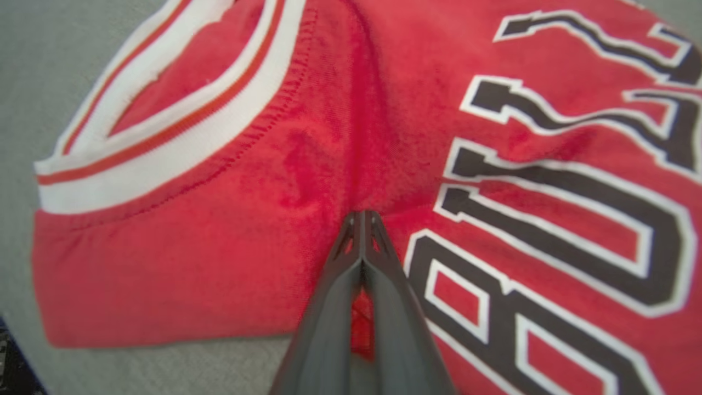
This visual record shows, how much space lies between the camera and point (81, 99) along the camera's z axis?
0.124 meters

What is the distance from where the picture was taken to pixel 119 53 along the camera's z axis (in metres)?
0.132

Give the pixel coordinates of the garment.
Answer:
[219,258]
